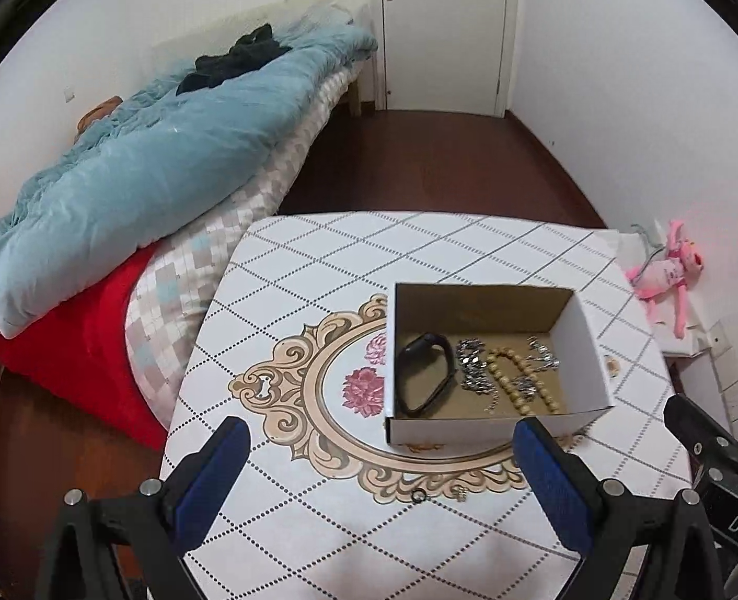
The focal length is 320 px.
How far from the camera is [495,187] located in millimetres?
1297

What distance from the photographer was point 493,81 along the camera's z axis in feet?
5.698

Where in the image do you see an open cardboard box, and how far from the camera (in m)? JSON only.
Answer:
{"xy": [581, 357], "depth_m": 0.237}

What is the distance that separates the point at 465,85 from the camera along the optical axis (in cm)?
179.7

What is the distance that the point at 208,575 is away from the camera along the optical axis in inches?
6.73

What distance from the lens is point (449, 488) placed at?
0.222m

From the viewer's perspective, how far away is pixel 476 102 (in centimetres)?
188.9

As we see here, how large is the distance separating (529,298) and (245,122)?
50.9cm

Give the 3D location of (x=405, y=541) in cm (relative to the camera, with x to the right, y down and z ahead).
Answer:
(2.7, 18.6, 19.7)

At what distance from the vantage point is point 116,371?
12.35 inches

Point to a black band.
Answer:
(425, 374)

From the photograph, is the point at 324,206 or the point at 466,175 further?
the point at 466,175

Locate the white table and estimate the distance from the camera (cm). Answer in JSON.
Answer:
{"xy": [325, 556], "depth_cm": 19.0}

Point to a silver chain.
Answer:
(474, 368)

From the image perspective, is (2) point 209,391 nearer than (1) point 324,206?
Yes

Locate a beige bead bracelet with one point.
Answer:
(518, 384)

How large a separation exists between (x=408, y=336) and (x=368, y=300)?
6.4cm

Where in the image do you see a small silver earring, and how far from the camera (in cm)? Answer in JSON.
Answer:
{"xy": [459, 492], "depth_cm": 21.9}

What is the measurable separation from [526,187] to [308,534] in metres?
1.541

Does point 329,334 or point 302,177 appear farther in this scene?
point 302,177

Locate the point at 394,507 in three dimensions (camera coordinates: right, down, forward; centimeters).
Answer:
(2.0, 16.4, 21.5)

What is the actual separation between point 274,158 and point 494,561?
0.711 metres

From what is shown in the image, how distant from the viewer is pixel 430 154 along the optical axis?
1.513 metres
